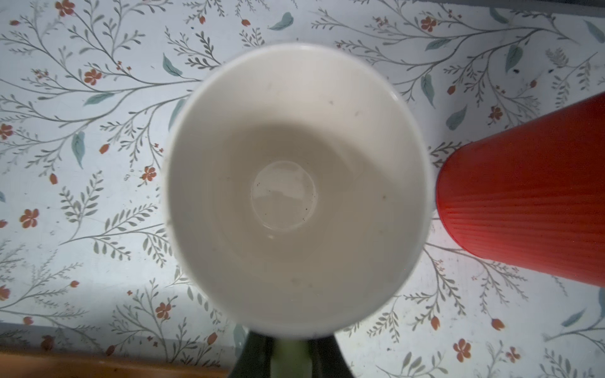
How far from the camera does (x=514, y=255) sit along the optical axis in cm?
15.8

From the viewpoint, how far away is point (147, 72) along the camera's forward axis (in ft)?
0.646

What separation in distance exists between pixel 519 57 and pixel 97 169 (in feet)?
1.414

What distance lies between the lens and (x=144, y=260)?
0.182m

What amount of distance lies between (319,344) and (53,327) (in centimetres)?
24.8

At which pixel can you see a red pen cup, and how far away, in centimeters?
(524, 202), 13.6 centimeters

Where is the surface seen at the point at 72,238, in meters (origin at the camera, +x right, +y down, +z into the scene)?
(-0.204, 0.041, 0.178)

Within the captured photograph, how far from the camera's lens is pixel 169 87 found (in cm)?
19.7

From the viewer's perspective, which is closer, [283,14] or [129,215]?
[129,215]

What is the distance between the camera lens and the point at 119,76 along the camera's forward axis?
194mm

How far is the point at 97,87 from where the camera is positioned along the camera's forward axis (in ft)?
0.628

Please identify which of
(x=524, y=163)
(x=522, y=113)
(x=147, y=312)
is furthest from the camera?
(x=522, y=113)

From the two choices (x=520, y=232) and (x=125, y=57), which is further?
(x=125, y=57)

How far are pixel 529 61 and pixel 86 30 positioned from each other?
451 millimetres

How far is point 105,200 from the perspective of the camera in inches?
7.22

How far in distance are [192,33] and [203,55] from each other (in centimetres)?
2.5

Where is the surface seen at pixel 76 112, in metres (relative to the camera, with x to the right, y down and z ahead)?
(-0.214, -0.068, 0.188)

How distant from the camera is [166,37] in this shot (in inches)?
7.93
